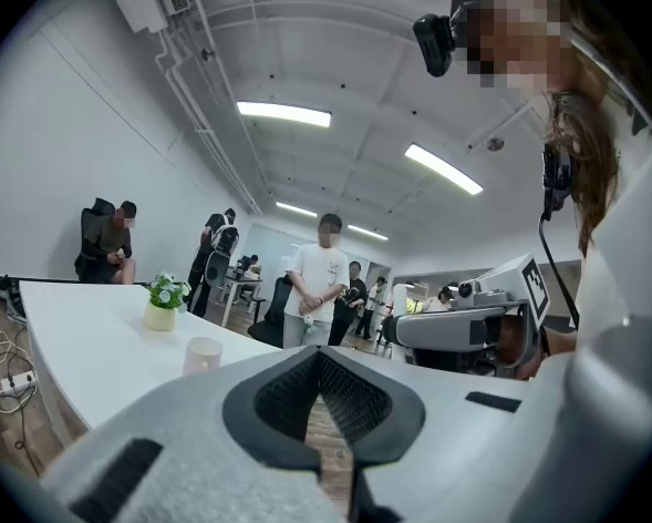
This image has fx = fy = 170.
### Estimate the camera's range to the spot at pixel (385, 204). Use centimetres.
Approx. 455 cm

### Estimate the camera's range to the spot at pixel (326, 149). Use centimetres.
Approx. 317 cm

### Estimate the camera's range to the cup located at (200, 356). Use centimetres.
Approx. 26 cm

### Estimate the camera's range to the spot at pixel (462, 192). Use centimetres.
Approx. 291 cm

### Estimate the camera's range to the spot at pixel (446, 181). Use centimetres.
Approx. 285 cm

### Estimate the camera's range to the spot at pixel (397, 266). Use centimetres.
Approx. 567 cm

### how far away is the spot at pixel (397, 266) from the spot at pixel (462, 192)
Use centimetres.
Approx. 324 cm

